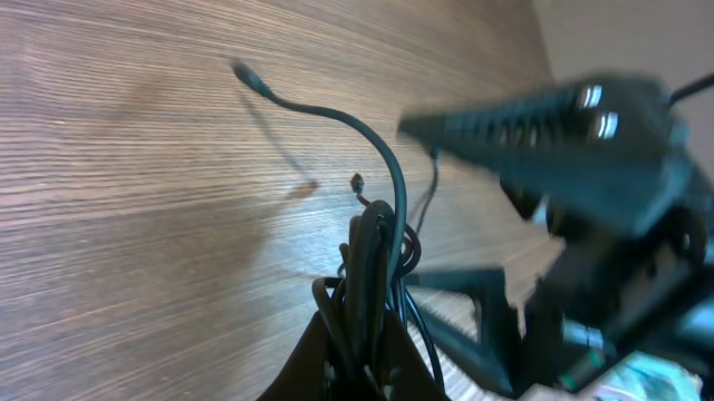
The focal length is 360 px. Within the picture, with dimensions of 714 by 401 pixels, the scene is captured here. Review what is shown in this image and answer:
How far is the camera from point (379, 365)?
7.3 cm

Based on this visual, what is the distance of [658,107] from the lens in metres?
0.111

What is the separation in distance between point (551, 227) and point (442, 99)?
0.313m

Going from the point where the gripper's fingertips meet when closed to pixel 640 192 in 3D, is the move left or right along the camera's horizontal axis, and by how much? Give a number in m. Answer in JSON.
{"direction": "right", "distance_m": 0.073}

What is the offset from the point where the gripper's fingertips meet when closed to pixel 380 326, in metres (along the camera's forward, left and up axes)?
(-0.014, -0.006, 0.005)

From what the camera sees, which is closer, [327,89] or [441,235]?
[327,89]

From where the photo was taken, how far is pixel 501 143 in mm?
114

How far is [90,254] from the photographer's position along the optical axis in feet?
0.582

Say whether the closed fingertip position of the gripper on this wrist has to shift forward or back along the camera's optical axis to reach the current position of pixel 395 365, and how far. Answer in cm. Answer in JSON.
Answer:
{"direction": "back", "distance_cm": 3.1}

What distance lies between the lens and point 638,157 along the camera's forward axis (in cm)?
9.2

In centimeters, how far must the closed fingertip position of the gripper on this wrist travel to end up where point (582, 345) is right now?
9.5

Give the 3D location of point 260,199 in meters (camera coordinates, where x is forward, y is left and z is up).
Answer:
(0.248, 0.067, 0.001)

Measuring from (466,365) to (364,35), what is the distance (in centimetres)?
31.4

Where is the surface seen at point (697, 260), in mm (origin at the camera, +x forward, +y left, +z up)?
(102, -97, -17)

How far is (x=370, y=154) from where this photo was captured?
336 mm

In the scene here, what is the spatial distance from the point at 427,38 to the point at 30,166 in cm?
41.7

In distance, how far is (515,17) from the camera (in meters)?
0.713

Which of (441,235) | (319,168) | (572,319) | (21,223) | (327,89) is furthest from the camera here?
(441,235)

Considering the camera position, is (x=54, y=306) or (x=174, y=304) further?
(x=174, y=304)

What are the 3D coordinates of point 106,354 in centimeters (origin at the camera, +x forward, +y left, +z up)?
(17.4, 12.2, -7.5)

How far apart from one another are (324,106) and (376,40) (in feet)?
0.399

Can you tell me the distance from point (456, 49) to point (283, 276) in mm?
409

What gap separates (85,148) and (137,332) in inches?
3.87

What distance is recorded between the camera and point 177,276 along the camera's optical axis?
0.203 metres

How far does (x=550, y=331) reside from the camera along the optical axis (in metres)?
0.142

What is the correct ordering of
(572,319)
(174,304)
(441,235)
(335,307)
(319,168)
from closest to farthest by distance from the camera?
1. (335,307)
2. (572,319)
3. (174,304)
4. (319,168)
5. (441,235)

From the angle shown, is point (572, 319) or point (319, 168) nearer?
point (572, 319)
